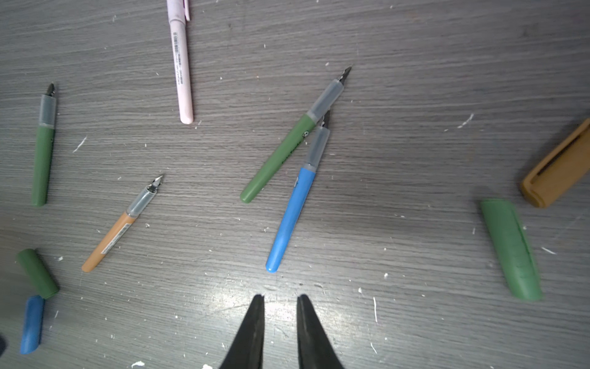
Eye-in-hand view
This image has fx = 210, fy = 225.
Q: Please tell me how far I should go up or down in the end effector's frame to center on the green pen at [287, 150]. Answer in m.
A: Shift 0.04 m up.
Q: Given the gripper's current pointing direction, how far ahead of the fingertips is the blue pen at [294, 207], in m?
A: 0.07 m or so.
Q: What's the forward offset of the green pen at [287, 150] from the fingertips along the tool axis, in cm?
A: Around 9 cm to go.
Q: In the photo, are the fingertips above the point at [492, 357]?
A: Yes.
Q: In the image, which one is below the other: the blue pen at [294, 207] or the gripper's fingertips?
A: In the image, the gripper's fingertips are below the blue pen at [294, 207].
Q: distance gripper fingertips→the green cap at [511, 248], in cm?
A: 14 cm from the fingertips.
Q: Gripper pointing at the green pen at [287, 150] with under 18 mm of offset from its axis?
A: no
